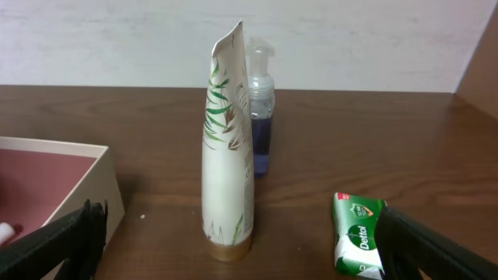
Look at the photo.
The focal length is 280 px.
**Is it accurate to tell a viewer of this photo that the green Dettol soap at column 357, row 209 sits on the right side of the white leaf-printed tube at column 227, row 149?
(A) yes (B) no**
(A)

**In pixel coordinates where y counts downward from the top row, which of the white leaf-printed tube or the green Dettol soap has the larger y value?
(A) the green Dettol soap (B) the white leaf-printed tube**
(A)

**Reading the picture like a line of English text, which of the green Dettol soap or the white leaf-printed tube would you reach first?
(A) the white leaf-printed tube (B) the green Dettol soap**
(A)

